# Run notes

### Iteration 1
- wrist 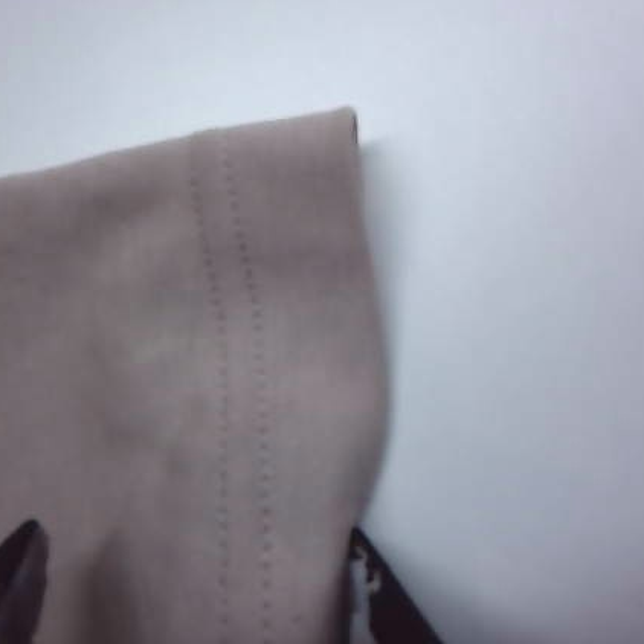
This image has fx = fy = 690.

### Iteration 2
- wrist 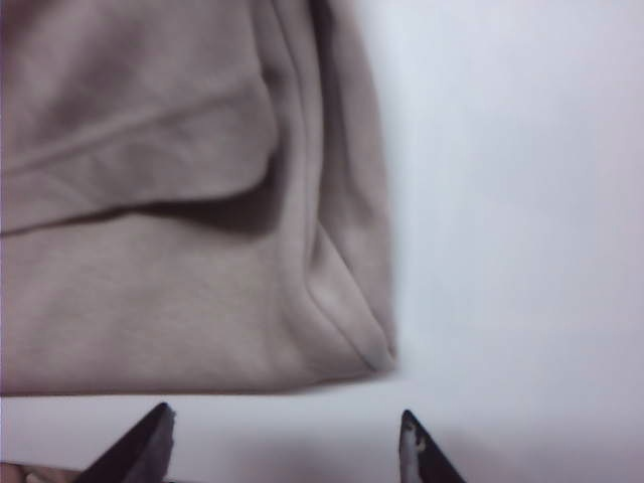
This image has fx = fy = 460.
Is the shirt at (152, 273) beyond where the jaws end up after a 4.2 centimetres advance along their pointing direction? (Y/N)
Y.
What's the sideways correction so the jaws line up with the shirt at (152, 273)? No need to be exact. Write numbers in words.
Five centimetres to the left.
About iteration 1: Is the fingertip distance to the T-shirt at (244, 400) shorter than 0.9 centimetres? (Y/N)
N.
